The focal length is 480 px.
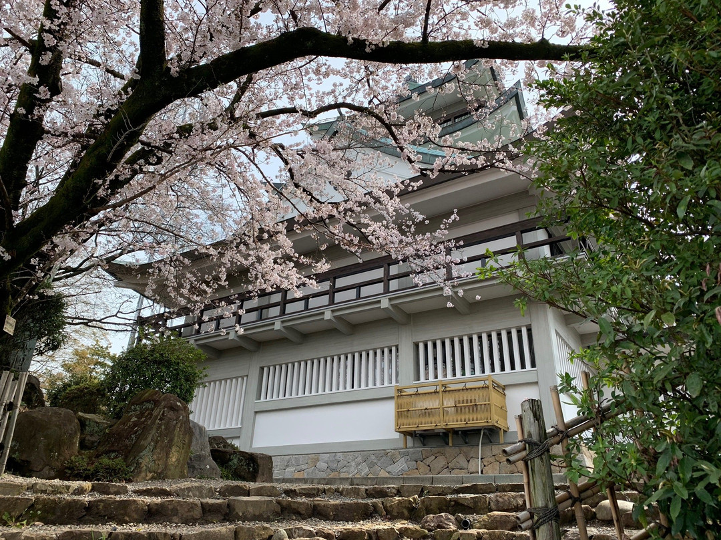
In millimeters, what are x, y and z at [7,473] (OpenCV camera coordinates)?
(-3916, 2256, 5328)

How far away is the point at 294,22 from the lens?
5117 millimetres

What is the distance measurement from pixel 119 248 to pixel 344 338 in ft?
18.4

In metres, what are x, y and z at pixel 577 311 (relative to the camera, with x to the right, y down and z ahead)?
(1.06, 0.20, 2.35)

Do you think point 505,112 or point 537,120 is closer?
point 537,120

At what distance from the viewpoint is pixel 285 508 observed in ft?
16.9

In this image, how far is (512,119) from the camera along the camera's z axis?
1192cm

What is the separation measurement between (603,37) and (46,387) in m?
18.4

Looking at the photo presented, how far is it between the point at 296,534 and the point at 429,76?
5367 mm

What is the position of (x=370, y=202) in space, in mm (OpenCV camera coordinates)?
(168, -1089, 7789)

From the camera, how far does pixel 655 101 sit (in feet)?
6.32

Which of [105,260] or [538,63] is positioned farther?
[105,260]

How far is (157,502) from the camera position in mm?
4500

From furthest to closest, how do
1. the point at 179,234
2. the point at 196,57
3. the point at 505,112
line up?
the point at 505,112 > the point at 179,234 > the point at 196,57

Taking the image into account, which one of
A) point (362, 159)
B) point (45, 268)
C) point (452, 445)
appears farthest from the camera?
point (452, 445)

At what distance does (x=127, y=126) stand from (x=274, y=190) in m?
3.02

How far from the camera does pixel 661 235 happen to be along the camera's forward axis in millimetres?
1775

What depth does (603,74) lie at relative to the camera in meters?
2.23

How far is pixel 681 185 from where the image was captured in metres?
1.69

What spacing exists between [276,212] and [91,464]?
422 cm

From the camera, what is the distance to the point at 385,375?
1032 cm

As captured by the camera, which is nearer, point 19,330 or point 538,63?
point 538,63

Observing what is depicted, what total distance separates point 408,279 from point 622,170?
364 inches
